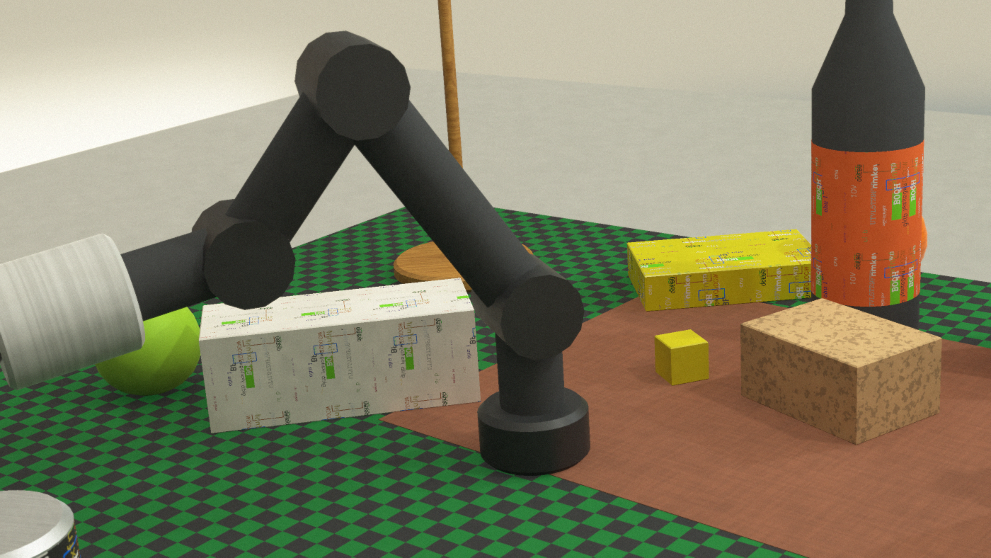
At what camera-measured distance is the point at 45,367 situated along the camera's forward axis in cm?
80.8

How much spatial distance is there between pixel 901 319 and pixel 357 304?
1.245 ft

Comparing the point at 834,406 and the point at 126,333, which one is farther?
the point at 834,406

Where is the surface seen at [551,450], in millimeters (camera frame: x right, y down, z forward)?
(33, 103, 893)

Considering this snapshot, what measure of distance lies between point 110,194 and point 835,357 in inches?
177.38

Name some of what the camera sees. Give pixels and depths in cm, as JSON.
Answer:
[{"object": "block", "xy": [682, 357], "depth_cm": 101.7}]

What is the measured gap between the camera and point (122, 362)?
103.1 cm

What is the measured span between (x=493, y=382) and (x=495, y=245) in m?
0.210

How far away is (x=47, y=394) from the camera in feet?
3.551

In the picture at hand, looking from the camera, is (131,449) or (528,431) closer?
(528,431)

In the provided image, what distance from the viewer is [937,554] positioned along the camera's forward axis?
0.781 meters

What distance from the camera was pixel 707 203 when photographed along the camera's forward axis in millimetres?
4536

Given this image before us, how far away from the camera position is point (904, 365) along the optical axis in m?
0.920

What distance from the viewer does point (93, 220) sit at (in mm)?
4812

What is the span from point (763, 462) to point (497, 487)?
16.2 cm

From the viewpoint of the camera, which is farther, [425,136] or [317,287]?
[317,287]

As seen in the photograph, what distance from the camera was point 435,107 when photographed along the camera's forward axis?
244.57 inches

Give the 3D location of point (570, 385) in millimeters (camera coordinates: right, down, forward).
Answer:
(52, 74, 1034)
